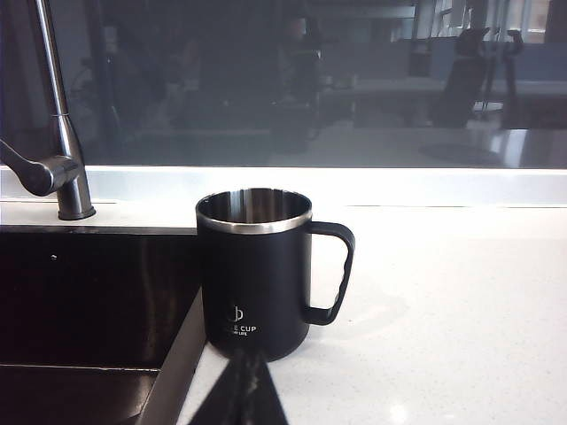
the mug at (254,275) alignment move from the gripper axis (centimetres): 1.5 left, 8.7 down
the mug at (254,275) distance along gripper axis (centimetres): 13.4
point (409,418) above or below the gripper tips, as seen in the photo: below
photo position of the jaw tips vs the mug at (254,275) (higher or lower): lower
